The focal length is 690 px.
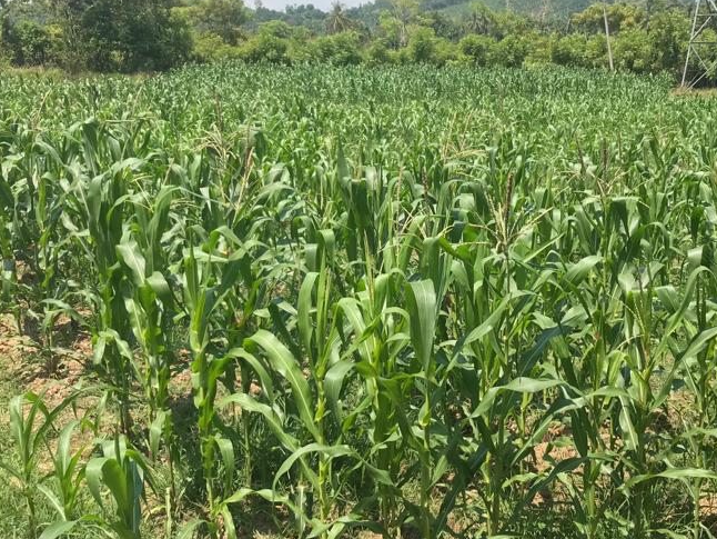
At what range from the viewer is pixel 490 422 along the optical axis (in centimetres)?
252

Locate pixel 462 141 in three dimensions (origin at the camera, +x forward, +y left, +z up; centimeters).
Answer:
(478, -73, 90)

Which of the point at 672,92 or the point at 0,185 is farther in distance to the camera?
the point at 672,92

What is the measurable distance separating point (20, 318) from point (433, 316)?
4060 millimetres

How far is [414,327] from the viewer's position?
2221mm

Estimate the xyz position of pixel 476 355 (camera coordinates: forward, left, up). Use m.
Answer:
(2.53, -0.44, -0.32)

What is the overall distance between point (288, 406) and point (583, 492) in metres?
1.40

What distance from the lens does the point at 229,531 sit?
9.32 feet

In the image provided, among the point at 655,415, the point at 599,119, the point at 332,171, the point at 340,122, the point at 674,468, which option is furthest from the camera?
the point at 599,119

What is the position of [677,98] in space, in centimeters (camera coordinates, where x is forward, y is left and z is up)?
(2192, -1058, 567)

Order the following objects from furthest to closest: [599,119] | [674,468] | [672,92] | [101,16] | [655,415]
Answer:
[101,16]
[672,92]
[599,119]
[655,415]
[674,468]

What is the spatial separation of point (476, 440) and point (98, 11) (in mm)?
44316

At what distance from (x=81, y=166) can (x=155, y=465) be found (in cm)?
260

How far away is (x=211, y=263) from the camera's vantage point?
3497 millimetres

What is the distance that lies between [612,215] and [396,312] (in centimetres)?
133

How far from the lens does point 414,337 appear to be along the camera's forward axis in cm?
223

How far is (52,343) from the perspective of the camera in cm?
504

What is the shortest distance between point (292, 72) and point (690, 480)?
3088 cm

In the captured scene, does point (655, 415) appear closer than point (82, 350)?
Yes

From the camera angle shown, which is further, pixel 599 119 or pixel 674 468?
pixel 599 119

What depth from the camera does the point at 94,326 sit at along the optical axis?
382 cm

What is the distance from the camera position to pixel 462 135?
5.72 metres

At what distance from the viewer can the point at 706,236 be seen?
3.43 meters
